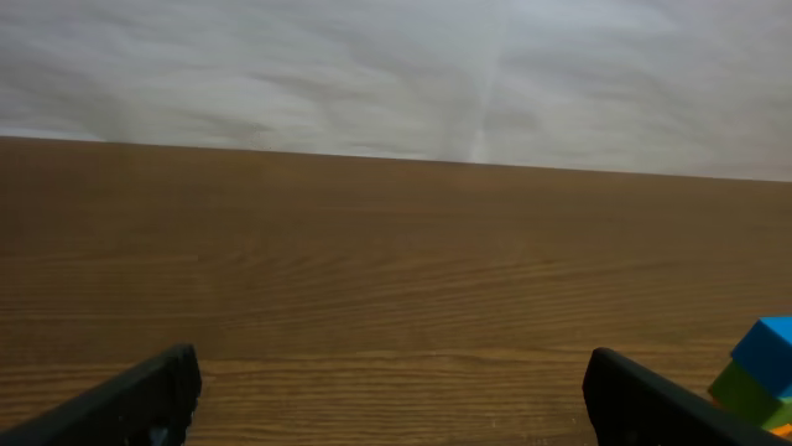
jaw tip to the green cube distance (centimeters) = 23.8
